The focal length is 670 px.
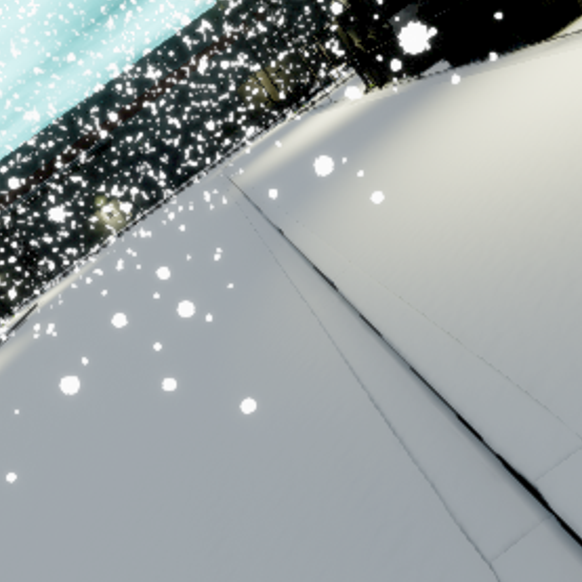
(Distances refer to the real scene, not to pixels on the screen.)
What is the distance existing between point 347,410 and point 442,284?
4.57 ft

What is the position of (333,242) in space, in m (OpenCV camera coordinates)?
(0.62, -0.69, 9.63)

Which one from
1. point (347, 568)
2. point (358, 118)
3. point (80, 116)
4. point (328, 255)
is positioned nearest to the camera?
point (347, 568)

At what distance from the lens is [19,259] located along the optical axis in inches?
2511

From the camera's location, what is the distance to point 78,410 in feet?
39.5

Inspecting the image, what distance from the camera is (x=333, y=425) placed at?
5.57 metres

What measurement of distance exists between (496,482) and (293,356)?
13.4 feet

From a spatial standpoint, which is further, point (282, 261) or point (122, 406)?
point (282, 261)

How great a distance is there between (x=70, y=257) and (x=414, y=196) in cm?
6007

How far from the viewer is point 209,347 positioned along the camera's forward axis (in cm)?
1013

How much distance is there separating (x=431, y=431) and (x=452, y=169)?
5.33 metres

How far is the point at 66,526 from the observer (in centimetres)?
755

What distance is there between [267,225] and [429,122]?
179 inches

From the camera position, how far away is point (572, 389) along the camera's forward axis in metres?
3.56

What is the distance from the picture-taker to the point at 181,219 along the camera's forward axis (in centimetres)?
3345

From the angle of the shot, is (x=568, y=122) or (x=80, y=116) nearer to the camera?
(x=568, y=122)

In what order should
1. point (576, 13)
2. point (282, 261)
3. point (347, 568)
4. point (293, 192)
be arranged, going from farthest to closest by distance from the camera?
1. point (293, 192)
2. point (576, 13)
3. point (282, 261)
4. point (347, 568)

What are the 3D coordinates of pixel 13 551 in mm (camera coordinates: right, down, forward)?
(-3197, 3030, 7947)

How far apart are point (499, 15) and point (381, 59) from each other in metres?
13.1

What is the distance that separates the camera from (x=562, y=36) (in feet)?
40.8

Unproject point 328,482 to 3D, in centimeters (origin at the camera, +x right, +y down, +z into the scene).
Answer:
(29, 140, 487)

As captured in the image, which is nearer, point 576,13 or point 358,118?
point 576,13

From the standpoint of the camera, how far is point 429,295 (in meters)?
5.87
